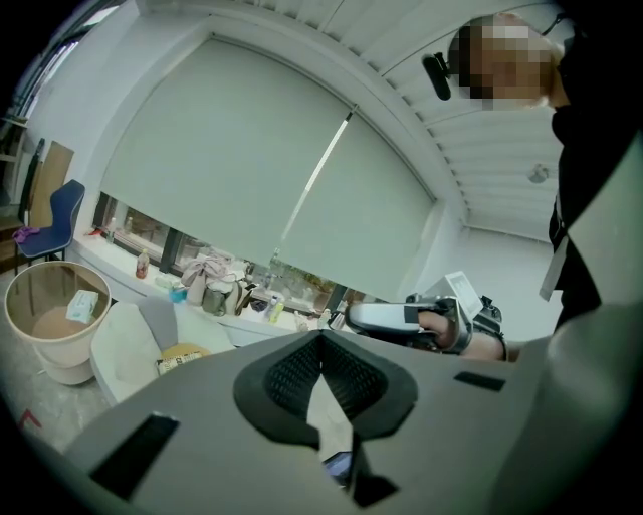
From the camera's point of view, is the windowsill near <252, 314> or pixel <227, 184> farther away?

The windowsill near <252, 314> is deeper.

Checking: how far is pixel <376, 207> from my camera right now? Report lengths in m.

About 1.526 m.

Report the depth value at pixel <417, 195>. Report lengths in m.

Pixel <417, 195> sits about 1.794 m away.

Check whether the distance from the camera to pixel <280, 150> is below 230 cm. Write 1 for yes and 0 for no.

1

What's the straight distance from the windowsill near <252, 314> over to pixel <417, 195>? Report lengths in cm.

About 237.3 cm apart.

